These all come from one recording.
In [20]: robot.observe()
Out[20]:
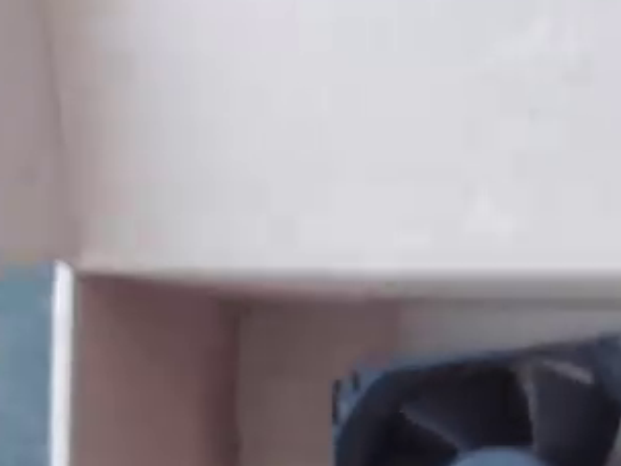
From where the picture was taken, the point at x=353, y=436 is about 30.8 cm away.
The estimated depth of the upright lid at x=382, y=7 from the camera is 22.8 cm.
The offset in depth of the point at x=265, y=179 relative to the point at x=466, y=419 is -5.3 cm.
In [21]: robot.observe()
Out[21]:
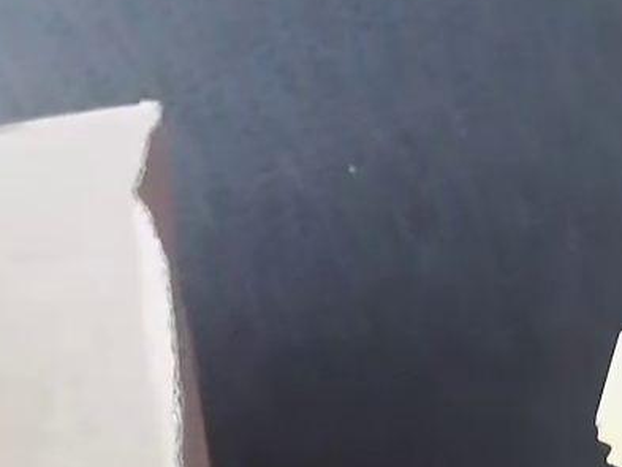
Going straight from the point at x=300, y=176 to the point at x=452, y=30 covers 8.6 cm.
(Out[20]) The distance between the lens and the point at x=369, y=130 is 23.7 cm.
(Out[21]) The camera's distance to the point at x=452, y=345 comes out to 31.4 cm.
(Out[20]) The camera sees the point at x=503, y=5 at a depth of 21.9 cm.
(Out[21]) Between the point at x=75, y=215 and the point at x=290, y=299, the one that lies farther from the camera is the point at x=290, y=299.
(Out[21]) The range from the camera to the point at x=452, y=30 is 34.1 cm.
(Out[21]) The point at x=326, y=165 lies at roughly 34.4 cm from the camera.
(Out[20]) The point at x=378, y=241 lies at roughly 24.2 cm from the camera.
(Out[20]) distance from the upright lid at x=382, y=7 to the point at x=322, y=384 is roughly 15.4 cm
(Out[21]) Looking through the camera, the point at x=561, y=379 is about 30.0 cm away.
